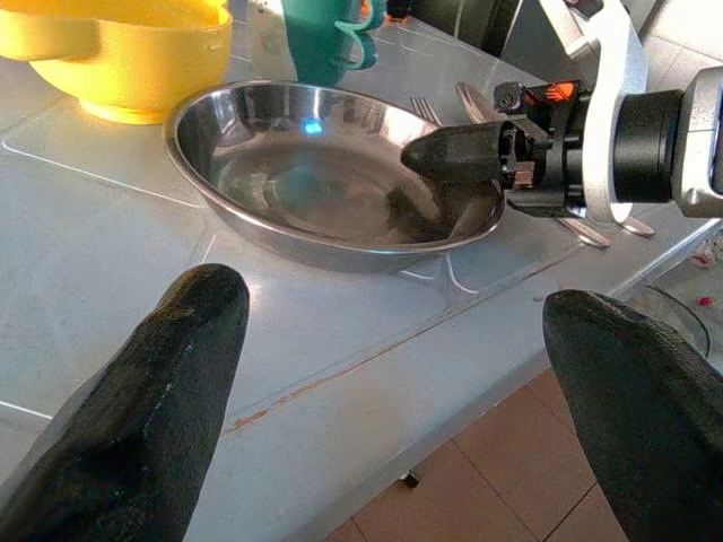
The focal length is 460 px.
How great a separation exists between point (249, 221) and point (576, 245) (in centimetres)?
19.0

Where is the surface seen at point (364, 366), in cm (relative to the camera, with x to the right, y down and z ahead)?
(-0.1, 3.4, 16.4)

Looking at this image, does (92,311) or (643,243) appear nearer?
(92,311)

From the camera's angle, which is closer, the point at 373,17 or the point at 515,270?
the point at 515,270

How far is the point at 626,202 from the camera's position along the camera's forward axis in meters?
0.204

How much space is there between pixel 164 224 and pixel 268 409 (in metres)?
0.101

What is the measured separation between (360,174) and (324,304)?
113 millimetres

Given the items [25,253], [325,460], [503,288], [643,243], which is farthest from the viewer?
[643,243]

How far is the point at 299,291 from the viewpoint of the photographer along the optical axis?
0.184 meters

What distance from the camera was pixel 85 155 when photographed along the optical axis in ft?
0.739

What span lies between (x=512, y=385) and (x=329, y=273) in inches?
3.46

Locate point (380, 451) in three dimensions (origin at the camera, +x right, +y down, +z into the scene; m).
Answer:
(0.004, 0.055, 0.139)

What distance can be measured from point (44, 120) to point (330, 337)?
20.1 cm

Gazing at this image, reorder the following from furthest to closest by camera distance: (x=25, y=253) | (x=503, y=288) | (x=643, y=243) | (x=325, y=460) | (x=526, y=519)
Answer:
(x=526, y=519) → (x=643, y=243) → (x=503, y=288) → (x=25, y=253) → (x=325, y=460)

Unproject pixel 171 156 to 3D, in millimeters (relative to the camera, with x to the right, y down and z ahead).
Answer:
(-76, -44, 179)

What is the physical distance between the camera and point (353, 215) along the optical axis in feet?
0.800

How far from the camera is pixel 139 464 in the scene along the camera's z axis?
0.186 ft

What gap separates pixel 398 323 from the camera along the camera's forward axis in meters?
0.184

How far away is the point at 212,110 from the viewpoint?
0.236m

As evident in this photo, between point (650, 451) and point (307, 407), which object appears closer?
point (650, 451)

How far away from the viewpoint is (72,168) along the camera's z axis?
21.4cm

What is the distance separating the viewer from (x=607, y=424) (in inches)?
2.99

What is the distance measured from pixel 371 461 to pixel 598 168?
148 millimetres
